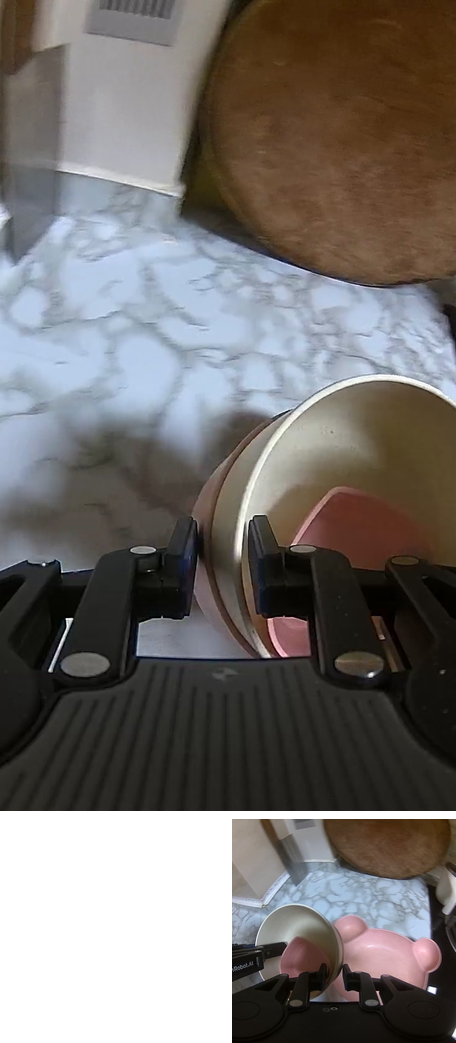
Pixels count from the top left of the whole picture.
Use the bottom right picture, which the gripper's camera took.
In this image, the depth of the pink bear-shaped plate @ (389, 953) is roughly 26.2 centimeters.
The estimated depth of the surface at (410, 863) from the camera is 33.9 centimeters.
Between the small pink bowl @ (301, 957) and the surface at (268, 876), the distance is 33.3 centimeters.
